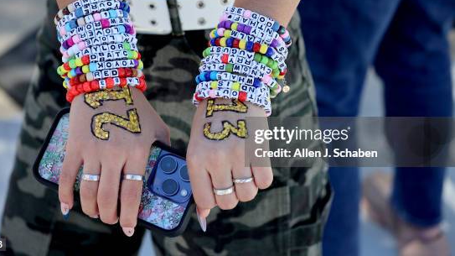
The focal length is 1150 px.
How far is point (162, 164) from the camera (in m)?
1.04
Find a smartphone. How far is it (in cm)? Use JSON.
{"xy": [157, 179], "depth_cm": 104.1}
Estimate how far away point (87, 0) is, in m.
1.03
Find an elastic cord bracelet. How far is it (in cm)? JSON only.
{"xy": [105, 86], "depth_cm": 101.3}
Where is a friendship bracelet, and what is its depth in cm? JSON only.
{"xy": [103, 66], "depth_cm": 101.6}
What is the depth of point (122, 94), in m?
1.02
